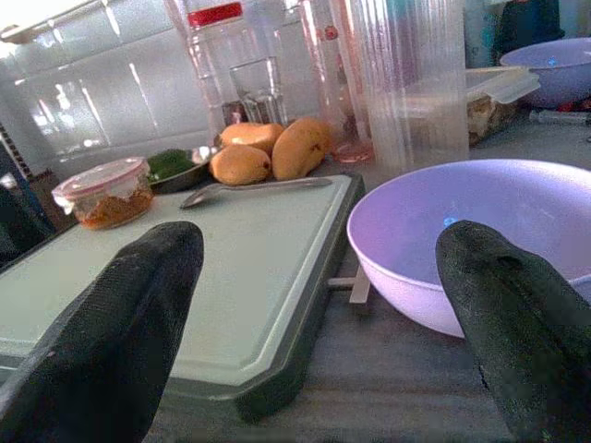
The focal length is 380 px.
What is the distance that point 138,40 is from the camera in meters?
0.811

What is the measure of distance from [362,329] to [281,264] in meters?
0.079

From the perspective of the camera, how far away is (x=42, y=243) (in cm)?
46.1

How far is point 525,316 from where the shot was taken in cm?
6.5

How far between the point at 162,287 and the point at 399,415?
0.147 m

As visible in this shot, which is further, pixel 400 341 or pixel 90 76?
pixel 90 76

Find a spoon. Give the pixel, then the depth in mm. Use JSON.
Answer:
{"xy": [254, 187], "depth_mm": 415}

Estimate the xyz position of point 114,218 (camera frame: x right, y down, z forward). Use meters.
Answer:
(-0.219, -0.002, 0.444)

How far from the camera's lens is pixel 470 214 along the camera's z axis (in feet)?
0.820

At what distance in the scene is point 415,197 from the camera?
25.1 cm

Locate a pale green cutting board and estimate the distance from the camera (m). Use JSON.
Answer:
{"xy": [242, 277], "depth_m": 0.270}

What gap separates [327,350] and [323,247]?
8.5 cm

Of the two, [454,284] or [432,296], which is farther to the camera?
[432,296]

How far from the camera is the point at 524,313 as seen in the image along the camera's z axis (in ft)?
0.215

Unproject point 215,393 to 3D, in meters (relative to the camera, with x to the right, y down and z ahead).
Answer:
(-0.042, 0.087, 0.188)

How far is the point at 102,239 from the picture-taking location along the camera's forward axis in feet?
1.391

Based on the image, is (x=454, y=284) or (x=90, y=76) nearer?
(x=454, y=284)

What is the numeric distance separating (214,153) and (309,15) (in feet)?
0.745

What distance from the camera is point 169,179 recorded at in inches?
20.59
